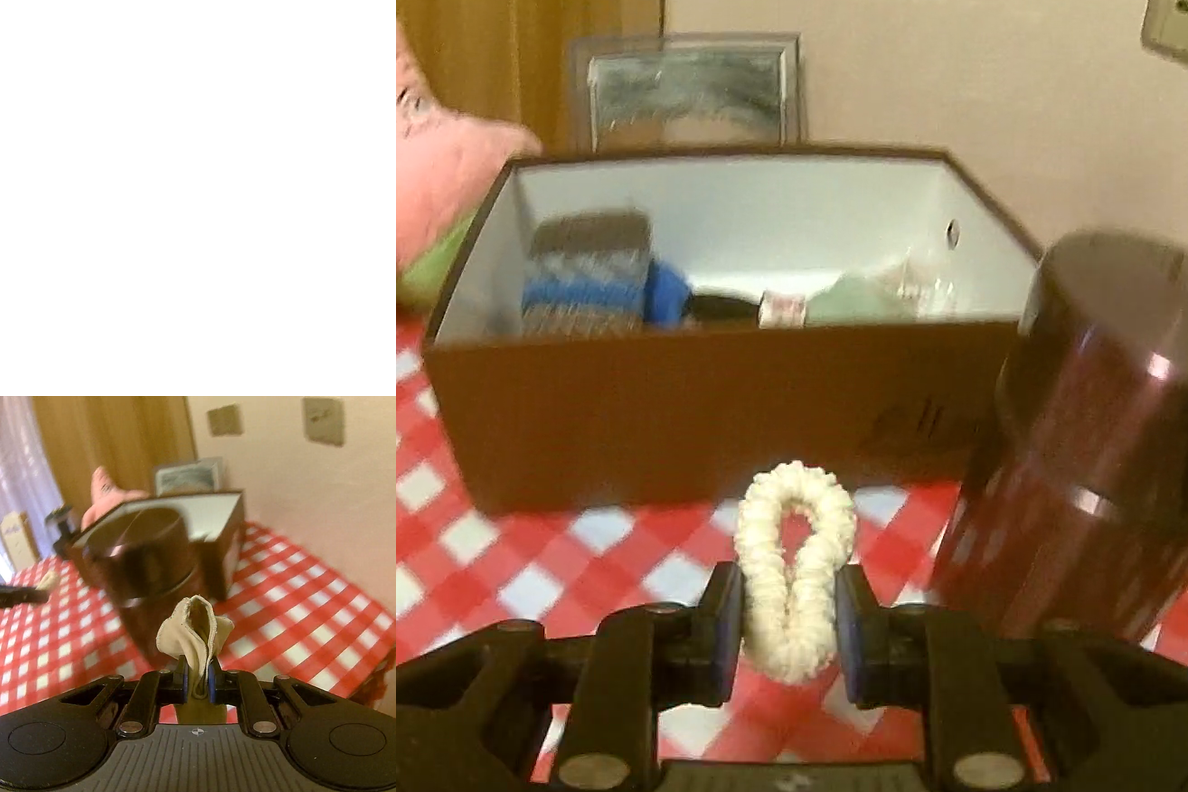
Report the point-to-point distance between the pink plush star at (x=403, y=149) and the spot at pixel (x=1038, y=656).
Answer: 515 mm.
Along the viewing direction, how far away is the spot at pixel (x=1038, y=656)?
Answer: 91 mm.
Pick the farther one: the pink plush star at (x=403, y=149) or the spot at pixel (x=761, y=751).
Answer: The pink plush star at (x=403, y=149).
